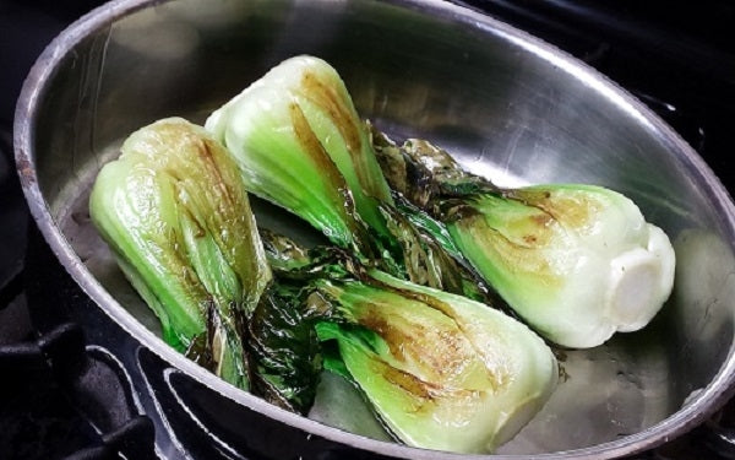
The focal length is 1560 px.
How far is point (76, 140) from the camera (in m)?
0.667
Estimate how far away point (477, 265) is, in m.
0.656
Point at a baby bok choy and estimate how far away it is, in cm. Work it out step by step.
Pixel: (545, 244)
Edges: (379, 158), (660, 306)
Apparent size = √((660 − 379)² + (306 − 158)²) = 318 px
Actual size ≈ 13.0 cm
Distance from the camera = focal length × actual size / apparent size = 1560 × 13.0 / 318 = 63.8 cm
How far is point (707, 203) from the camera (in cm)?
66.3
